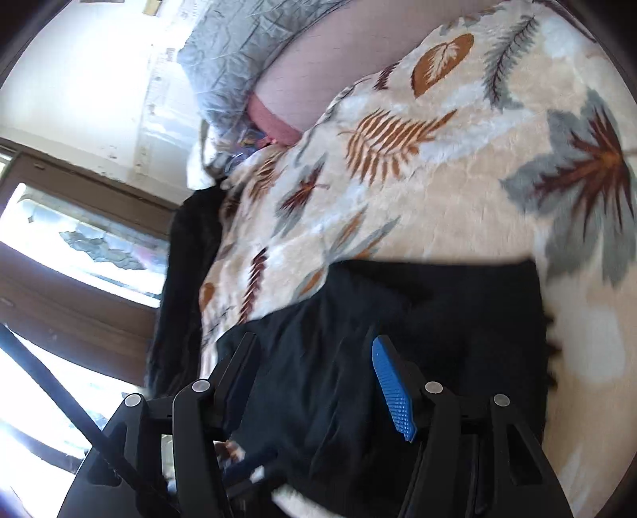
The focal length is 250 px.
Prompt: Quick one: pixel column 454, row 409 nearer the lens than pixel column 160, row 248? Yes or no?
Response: Yes

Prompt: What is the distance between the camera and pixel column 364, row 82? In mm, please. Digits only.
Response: 351

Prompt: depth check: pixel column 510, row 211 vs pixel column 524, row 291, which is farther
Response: pixel column 510, row 211

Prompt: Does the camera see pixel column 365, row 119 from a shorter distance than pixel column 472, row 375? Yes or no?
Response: No

